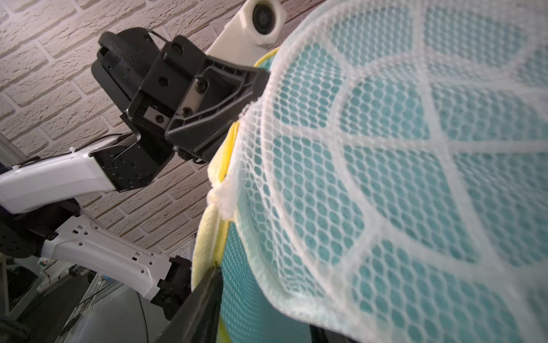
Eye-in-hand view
> Is the spot at x=288, y=157 nearer to the point the photo was taken from than the spot at x=151, y=20? (Y/N)
Y
> Is the spot at x=107, y=254 nearer to the point the photo was taken from than the spot at x=106, y=100? (Y/N)
Y
> Is the spot at x=114, y=290 nearer to the point the photo was taken from than the spot at x=137, y=59? (Y/N)
N
> In this picture, how far from the camera is the spot at x=374, y=53 in millimeters? Just the number.
72
> What's the length of the vector from the spot at x=151, y=20 to the spot at x=137, y=59 in millimeters? Just the number.
490
> If I drew a straight line from the spot at x=107, y=254 to the spot at x=114, y=290, how long would it be in millimeters? Just the number.
453
> Tell me the distance between the spot at x=288, y=157 and the spot at x=106, y=100. (Unit: millimeters) Just the number.
659
